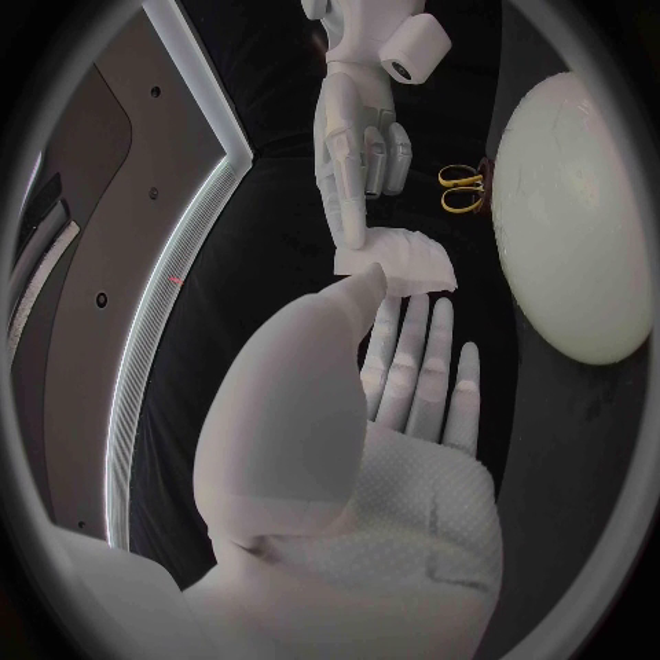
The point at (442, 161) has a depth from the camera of 75.6 cm.
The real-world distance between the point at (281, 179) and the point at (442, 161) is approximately 95.5 cm.
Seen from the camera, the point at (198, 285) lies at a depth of 95.9 cm.
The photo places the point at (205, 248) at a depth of 104.3 cm.
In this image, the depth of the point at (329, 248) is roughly 76.6 cm.
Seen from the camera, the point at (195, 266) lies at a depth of 102.3 cm.
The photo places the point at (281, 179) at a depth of 100.6 cm.
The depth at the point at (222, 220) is 107.1 cm.
